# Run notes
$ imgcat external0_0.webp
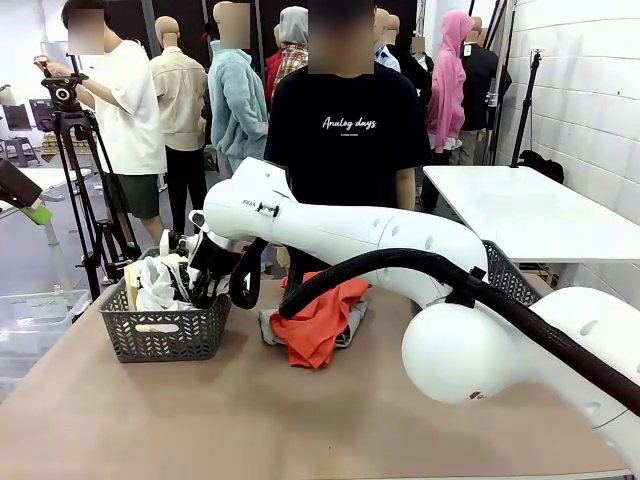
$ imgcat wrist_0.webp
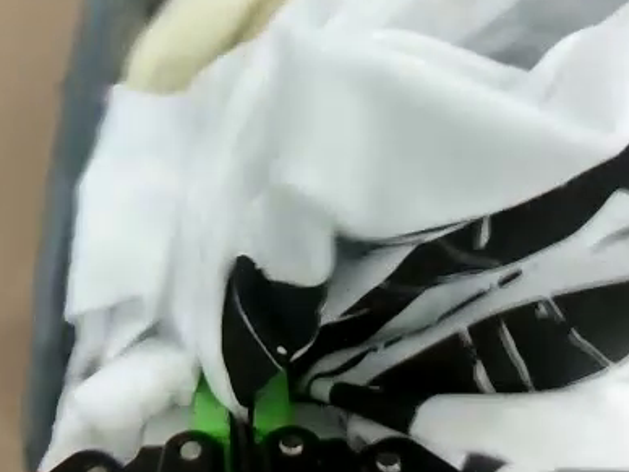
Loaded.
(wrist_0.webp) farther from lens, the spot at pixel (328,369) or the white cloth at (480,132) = The spot at pixel (328,369)
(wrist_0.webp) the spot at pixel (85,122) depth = 0.145 m
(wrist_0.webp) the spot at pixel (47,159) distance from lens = 0.251 m
